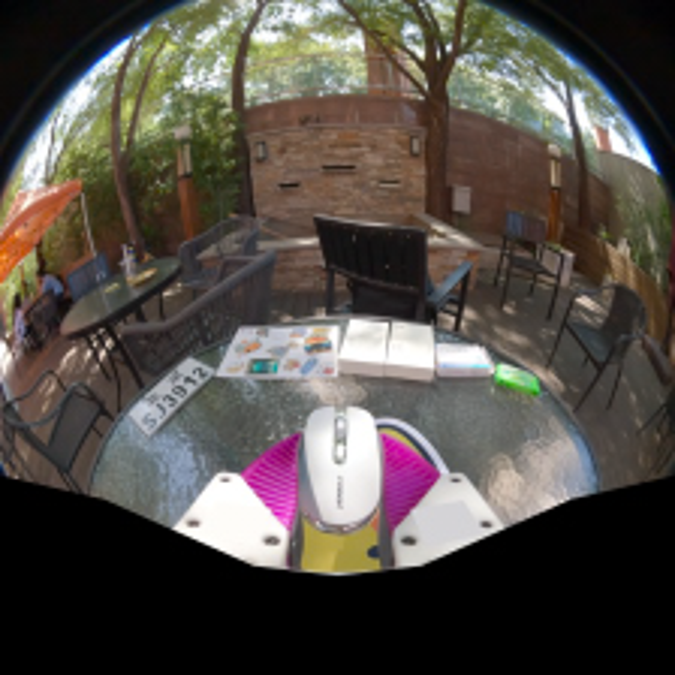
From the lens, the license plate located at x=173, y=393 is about 375mm away.
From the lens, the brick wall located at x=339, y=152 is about 3061mm away.
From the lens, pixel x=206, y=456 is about 287mm away.
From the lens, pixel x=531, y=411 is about 316mm away.
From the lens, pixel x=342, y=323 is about 536mm away.
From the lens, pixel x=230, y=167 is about 2693mm away.
